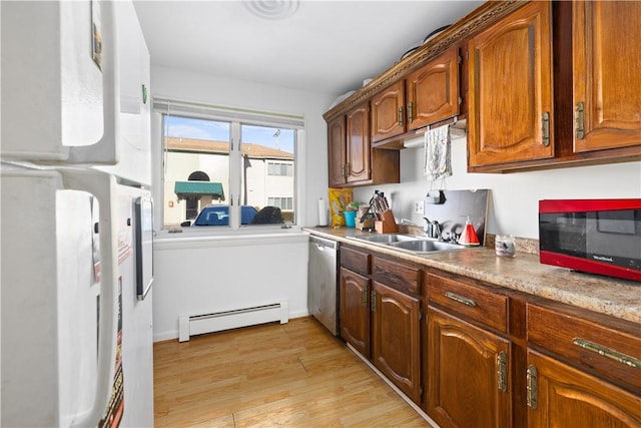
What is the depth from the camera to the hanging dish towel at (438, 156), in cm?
178.5
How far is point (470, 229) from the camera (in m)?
1.79
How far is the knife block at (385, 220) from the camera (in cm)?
253.1
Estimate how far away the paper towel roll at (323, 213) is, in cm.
312.7
